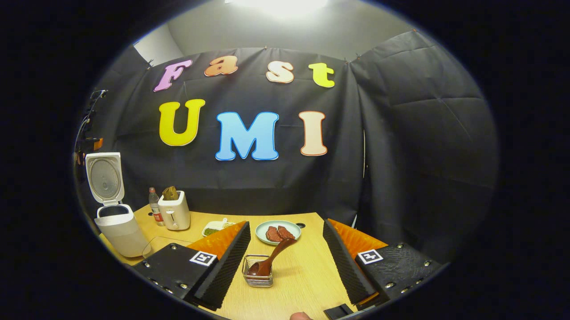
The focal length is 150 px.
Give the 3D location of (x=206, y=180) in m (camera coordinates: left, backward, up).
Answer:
(0.432, -0.693, -0.115)

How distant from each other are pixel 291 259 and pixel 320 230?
0.772 feet

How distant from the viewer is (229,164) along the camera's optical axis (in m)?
0.716

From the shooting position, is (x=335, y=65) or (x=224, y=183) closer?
(x=224, y=183)

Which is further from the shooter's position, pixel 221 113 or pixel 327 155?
pixel 327 155

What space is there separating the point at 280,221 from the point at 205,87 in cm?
95.6

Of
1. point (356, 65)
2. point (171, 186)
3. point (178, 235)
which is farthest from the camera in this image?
point (356, 65)

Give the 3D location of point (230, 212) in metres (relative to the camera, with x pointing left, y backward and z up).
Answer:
(0.308, -0.715, -0.321)

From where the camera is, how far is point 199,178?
0.684 metres

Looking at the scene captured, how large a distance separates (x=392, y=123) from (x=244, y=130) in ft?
2.684

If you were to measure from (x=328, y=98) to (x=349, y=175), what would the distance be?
0.570 m

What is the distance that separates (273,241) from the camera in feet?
1.534

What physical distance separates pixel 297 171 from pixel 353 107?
2.031ft

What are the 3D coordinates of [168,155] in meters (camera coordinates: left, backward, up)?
(0.691, -0.636, 0.045)

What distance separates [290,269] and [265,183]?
20.06 inches

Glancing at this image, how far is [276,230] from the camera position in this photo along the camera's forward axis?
0.537 meters

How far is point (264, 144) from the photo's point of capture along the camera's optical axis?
749 millimetres

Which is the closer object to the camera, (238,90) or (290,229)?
(290,229)

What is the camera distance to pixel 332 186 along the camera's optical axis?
0.802 meters

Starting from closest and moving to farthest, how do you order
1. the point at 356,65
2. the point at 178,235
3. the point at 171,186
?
1. the point at 178,235
2. the point at 171,186
3. the point at 356,65

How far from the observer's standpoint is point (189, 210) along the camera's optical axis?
2.183 feet

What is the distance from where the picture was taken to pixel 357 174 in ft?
2.638

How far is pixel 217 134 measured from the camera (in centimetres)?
70.0
